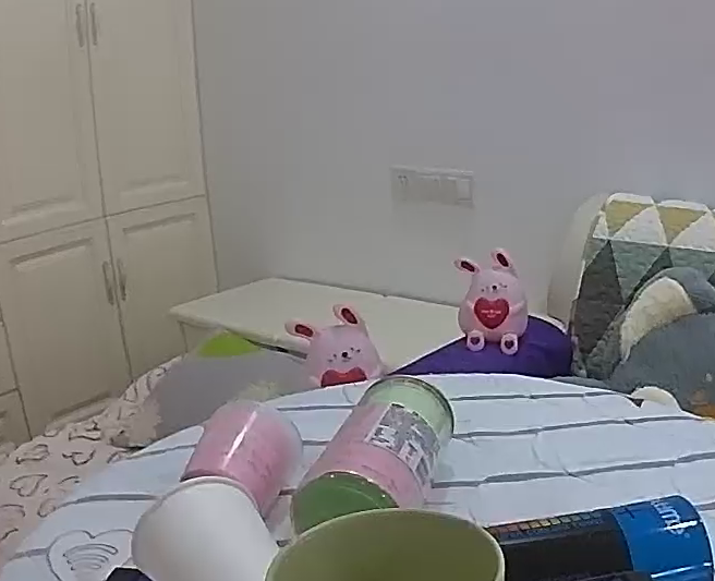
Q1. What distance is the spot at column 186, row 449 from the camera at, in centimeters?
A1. approx. 49 centimeters

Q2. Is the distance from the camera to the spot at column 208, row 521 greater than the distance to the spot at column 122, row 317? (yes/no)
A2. no

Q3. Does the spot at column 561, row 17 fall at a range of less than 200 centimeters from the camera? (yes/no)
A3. yes

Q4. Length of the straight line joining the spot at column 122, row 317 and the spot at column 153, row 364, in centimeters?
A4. approx. 20 centimeters

